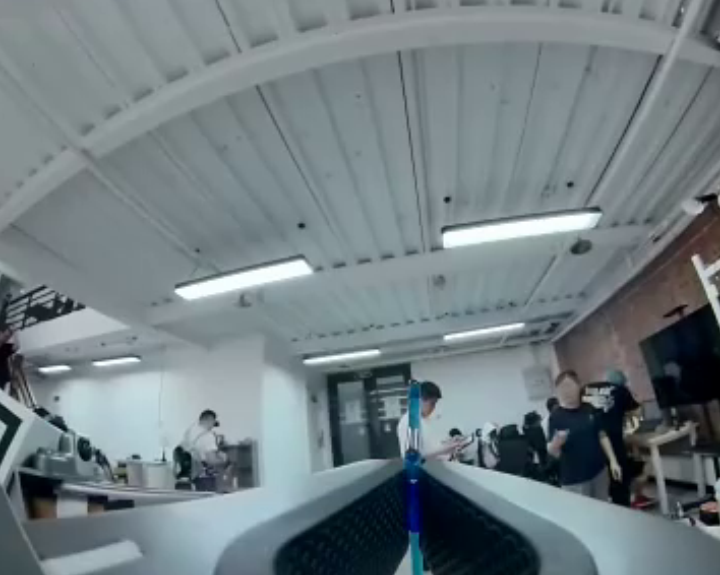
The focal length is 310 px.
Who is nearer to the camera, point column 544, row 177 or point column 580, row 45? Reply in plain English.
The nearer to the camera, of point column 544, row 177 and point column 580, row 45, is point column 580, row 45.
Who is nearer to the camera, point column 529, row 267 or point column 657, row 344? Reply in plain English.
The nearer to the camera, of point column 529, row 267 and point column 657, row 344, is point column 657, row 344.
Who is nearer to the camera, point column 285, row 177 or point column 444, row 133? Reply in plain English.
The nearer to the camera, of point column 285, row 177 and point column 444, row 133, is point column 444, row 133.
At what distance from the camera does point column 361, row 452 appear (m)? Reply in plain English.
Point column 361, row 452 appears at a camera distance of 4.81 m.
What's the length of the vector from point column 444, row 133 to point column 529, row 267 (m)? Reply in plain English.
Point column 444, row 133 and point column 529, row 267 sit about 2.24 m from each other.
